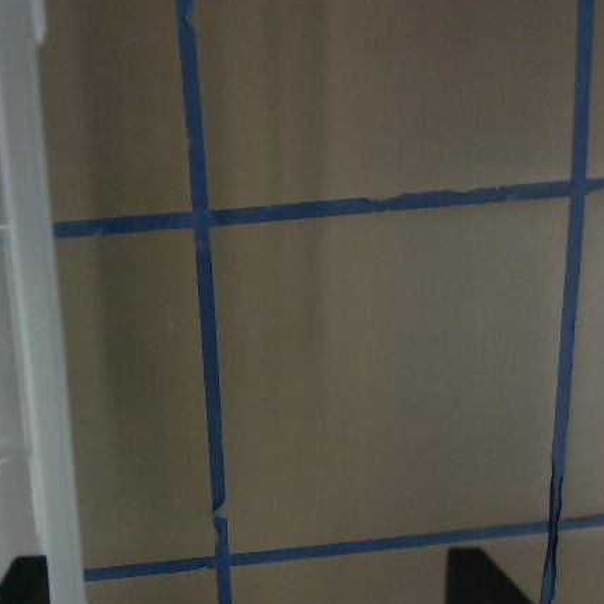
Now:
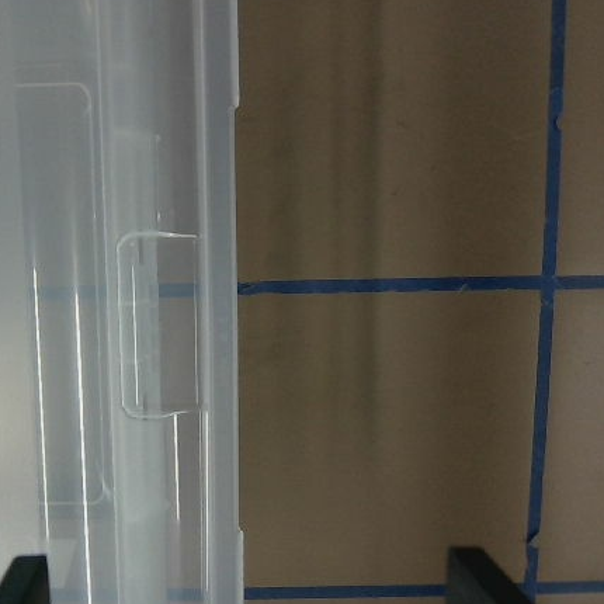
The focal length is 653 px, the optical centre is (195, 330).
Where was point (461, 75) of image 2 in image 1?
out of view
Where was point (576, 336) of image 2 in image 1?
[239, 279]
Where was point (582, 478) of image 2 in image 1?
[264, 437]
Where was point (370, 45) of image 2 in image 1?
out of view
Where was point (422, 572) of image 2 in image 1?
[98, 550]
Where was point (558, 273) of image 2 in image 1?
[209, 206]
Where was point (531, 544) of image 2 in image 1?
[216, 512]
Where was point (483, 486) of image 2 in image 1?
[154, 454]
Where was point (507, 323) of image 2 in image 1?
[156, 269]
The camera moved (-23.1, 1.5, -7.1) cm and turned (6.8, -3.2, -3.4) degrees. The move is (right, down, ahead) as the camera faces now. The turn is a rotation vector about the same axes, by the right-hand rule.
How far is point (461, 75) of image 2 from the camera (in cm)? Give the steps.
In image 1: out of view, so can't triangulate
Depth by eye ≈ 45.8 cm
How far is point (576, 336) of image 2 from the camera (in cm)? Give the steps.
In image 1: (239, 279)
Lens distortion: small
Corrected for the turn = (239, 279) rotated by (-6.8, 3.2, 3.4) degrees = (276, 360)
Shift in x = 276 − 576 = -300 px
Pixels from centre = 276 − 195 = 81 px
Depth = (focal length × move right − pixels from centre × move ahead) / shift = (653 × (-23.1) − 81 × (-7.1)) / (-300) = (-15084.3 − (-575.1)) / (-300) = -14509.2 / (-300) = 48.4 cm
